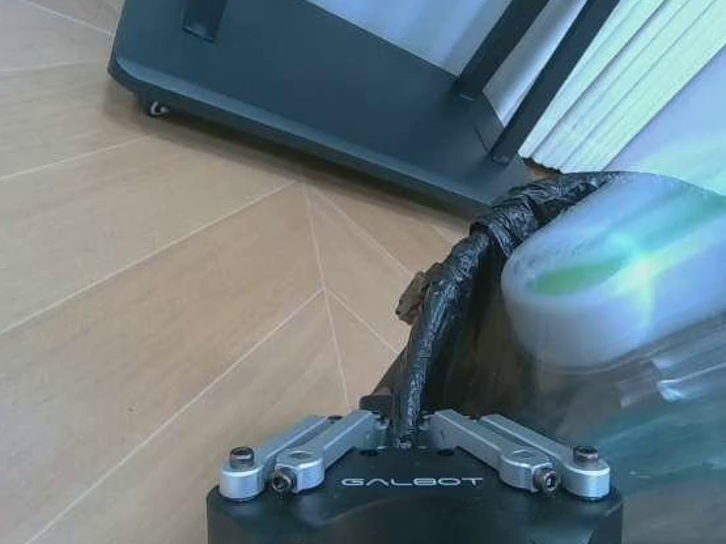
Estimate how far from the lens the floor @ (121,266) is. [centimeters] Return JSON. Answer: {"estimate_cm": 45.3}
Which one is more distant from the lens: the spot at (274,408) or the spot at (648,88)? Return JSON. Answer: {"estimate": "spot at (648,88)"}
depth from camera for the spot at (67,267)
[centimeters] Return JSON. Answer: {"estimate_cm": 42.8}
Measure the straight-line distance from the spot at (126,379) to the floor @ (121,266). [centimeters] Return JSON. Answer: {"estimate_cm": 11.3}
